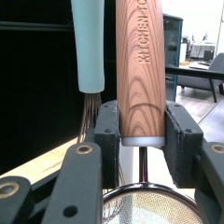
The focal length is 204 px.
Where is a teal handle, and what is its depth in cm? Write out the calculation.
Position in the image: (88, 46)
Edge pixels: (76, 46), (103, 46)
Size in pixels = 103 − 76 = 27 px
Physical size ≈ 2.0 cm
Depth = focal length × physical size ÷ size in pixels = 204 × 2.0 ÷ 27 = 15.1 cm
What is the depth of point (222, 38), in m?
4.138
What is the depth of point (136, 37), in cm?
9.6
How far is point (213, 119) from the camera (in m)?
2.470
